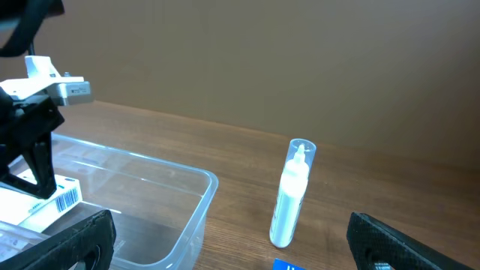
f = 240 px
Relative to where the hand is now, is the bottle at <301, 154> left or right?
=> right
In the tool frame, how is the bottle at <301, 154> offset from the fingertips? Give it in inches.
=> 2.7 right, 2.4 down, 6.4 forward
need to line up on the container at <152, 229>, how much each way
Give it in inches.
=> 4.4 left, 6.7 down
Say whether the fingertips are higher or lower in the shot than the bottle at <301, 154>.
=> lower
